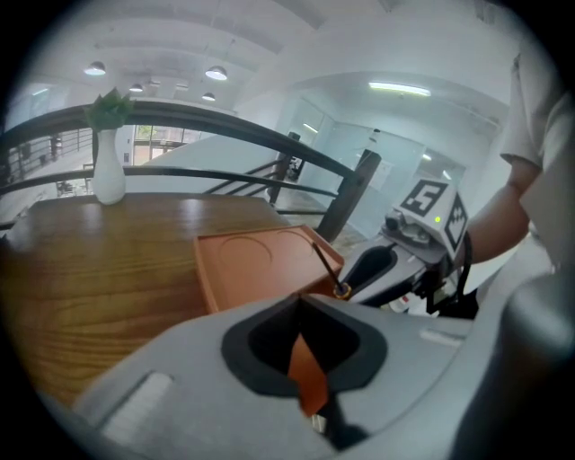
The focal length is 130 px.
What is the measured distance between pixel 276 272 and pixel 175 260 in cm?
20.1

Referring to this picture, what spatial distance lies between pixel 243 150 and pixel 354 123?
3.182 meters

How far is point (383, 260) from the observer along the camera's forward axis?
0.172 m

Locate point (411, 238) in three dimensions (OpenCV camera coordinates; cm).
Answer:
(14.8, 1.4, 13.9)

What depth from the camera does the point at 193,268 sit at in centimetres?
21.8

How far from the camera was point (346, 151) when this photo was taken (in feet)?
11.022

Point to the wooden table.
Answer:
(91,269)

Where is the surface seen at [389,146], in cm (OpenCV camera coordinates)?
(219.7, -187.7, 248.1)

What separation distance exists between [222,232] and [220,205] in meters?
0.150

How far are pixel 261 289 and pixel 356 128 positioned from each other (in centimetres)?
436.2

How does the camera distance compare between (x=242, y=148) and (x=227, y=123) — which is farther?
(x=242, y=148)

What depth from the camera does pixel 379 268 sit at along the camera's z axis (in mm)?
176

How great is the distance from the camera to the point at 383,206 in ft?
9.112

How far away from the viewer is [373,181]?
2.898 meters

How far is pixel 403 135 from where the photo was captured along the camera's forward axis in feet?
7.107

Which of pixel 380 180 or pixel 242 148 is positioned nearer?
pixel 242 148

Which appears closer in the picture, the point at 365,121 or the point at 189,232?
the point at 189,232

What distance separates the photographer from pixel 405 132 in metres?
2.122
